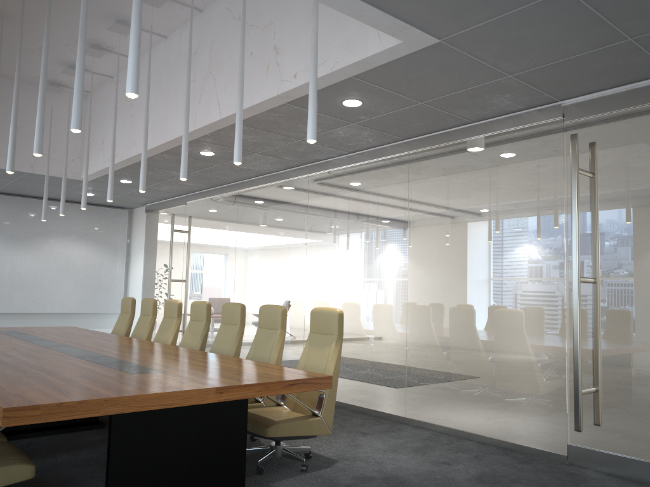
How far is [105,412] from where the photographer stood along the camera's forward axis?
3275mm

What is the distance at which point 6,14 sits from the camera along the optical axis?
7209 mm

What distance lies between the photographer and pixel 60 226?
12639mm

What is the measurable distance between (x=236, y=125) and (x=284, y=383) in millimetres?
2221

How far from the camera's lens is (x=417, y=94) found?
551 centimetres

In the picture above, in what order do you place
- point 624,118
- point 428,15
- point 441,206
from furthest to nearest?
point 441,206 → point 624,118 → point 428,15

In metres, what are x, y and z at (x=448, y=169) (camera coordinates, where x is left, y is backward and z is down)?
(-1.45, -6.61, -0.87)

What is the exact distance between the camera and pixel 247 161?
27.9ft

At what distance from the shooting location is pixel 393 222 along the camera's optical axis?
7.21m

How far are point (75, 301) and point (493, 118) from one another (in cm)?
1035

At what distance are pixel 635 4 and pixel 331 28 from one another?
7.90 ft

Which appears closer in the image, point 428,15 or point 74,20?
point 428,15

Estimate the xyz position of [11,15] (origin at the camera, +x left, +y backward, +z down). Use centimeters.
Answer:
(402, -722, -293)

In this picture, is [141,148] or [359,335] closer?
[359,335]

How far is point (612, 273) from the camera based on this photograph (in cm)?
515

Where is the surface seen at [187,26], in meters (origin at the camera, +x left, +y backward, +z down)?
(1.77, -7.26, -2.80)

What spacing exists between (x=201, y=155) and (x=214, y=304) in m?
3.27

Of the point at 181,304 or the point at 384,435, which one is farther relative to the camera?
the point at 181,304

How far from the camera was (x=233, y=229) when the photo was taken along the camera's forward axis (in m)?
10.1

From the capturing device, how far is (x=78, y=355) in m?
5.31

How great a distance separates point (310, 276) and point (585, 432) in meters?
4.30

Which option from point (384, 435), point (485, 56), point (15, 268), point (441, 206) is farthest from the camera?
point (15, 268)

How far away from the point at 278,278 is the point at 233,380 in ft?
16.3
